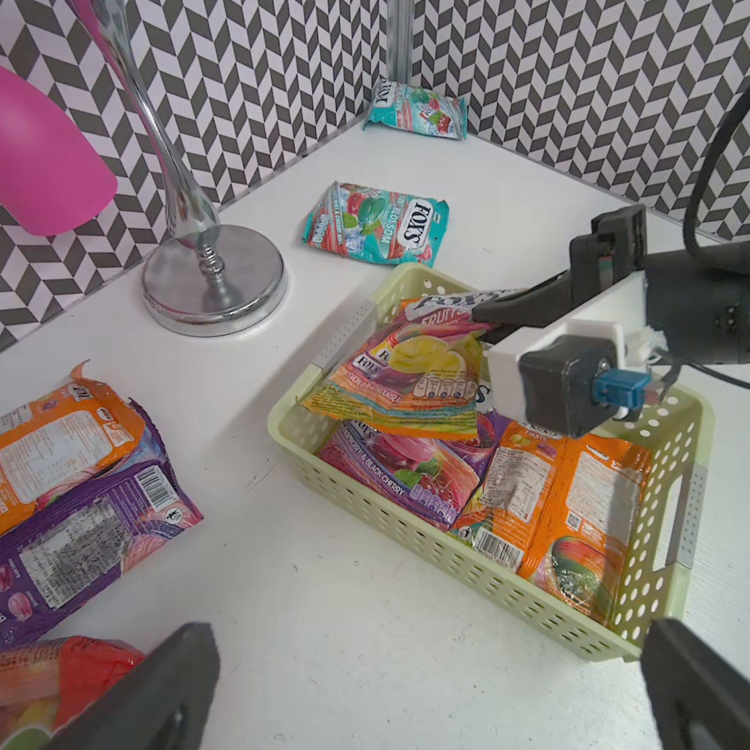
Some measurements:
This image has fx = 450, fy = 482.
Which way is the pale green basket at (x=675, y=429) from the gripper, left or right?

Right

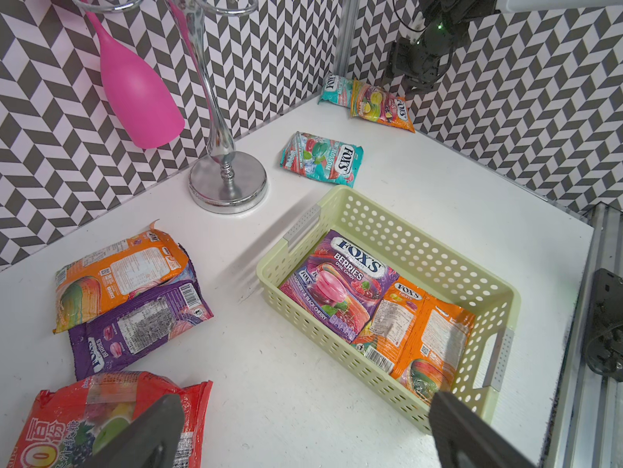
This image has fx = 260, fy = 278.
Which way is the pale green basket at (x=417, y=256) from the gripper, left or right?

Right

